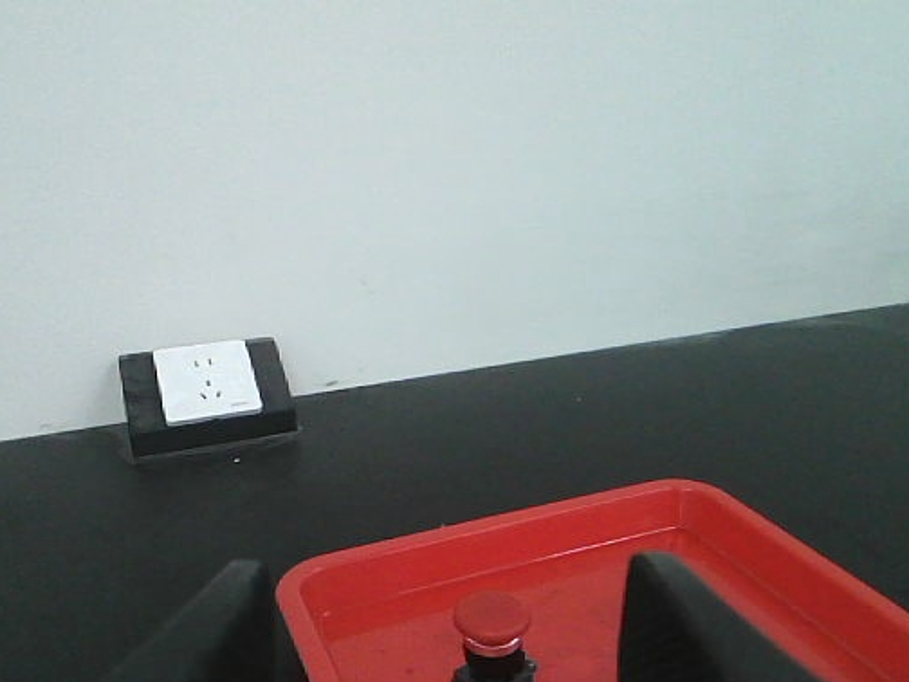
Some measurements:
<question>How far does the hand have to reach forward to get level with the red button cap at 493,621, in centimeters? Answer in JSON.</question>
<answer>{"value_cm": 26.3}</answer>
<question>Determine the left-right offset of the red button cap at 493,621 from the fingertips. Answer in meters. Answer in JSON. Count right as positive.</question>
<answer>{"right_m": 0.024}</answer>
